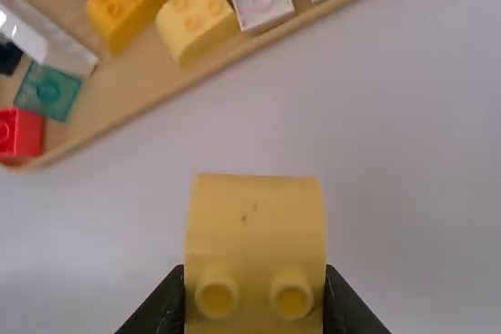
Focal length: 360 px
### If the arm must grab whichever item is horizontally nearer the right edge of the image, which does it take, the pale yellow block near (197, 20) or the teal block near (48, 91)?
the pale yellow block

### Wedging a spacer between the teal block near (48, 91) and the pale yellow block near (197, 20), should it be placed just left or right of the teal block near (48, 91) in the image?
right

